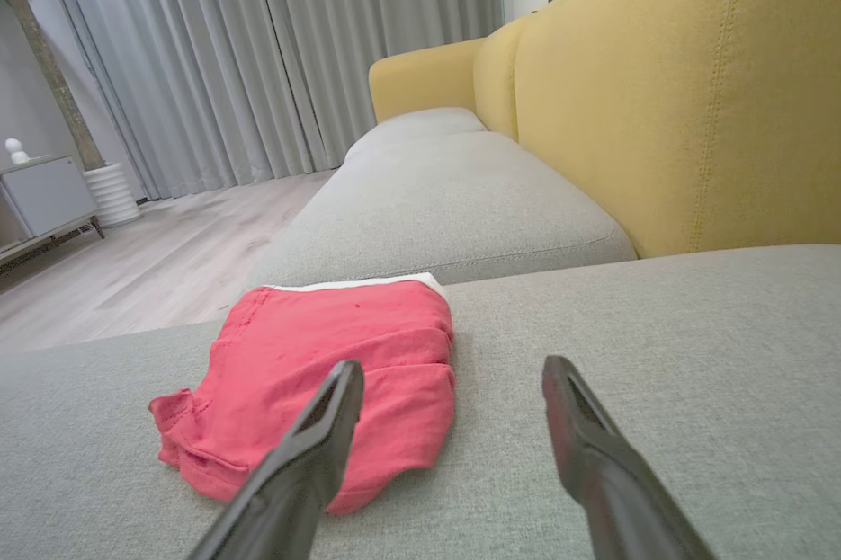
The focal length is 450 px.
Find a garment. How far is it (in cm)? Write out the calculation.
Pixel: (376, 322)
Endpoints: (151, 411), (453, 388)
Size in the image = √((453 − 151)² + (411 − 388)²) = 303 px
Real size ≈ 16.3 cm
Distance from the camera = focal length × real size / size in the image = 450 × 16.3 / 303 = 24.2 cm
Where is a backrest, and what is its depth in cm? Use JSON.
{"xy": [736, 100], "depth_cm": 44.8}
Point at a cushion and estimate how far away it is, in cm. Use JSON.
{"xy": [448, 205], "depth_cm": 68.0}
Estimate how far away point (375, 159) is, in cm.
115.9
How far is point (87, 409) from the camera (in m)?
0.31
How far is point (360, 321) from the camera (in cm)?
26.2
